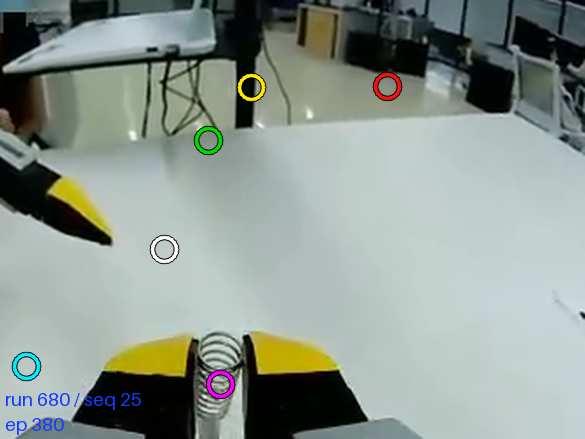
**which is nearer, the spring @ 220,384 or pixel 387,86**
The spring @ 220,384

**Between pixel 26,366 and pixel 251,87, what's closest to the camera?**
Pixel 26,366

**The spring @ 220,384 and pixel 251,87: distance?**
~56.6 cm

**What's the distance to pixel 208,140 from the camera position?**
~51.3 cm

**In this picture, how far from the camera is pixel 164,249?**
~31.1 cm

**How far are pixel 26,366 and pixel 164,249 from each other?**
~15.8 cm

